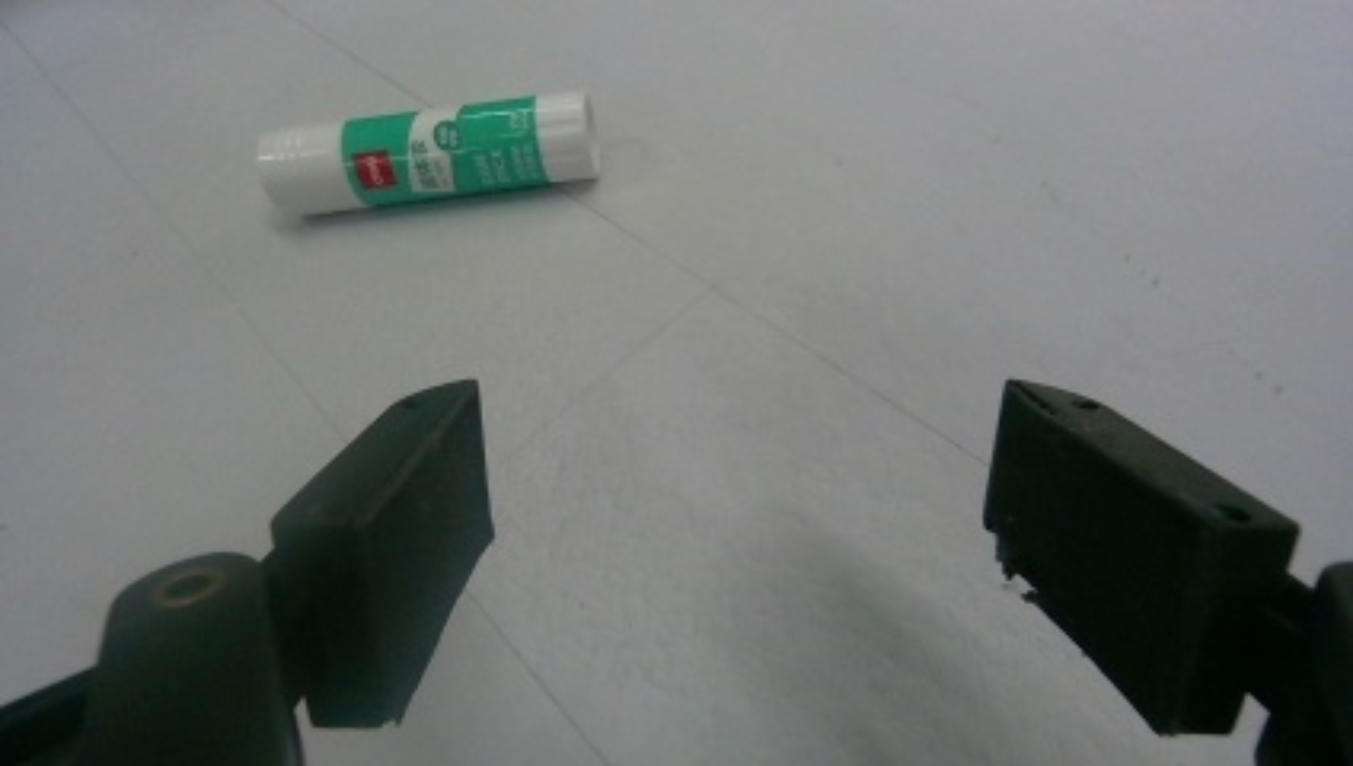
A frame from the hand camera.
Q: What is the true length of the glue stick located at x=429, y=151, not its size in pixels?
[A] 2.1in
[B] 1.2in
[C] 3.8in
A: C
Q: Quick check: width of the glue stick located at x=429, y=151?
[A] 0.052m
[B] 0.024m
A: B
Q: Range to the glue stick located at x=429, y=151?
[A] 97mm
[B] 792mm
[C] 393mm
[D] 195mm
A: D
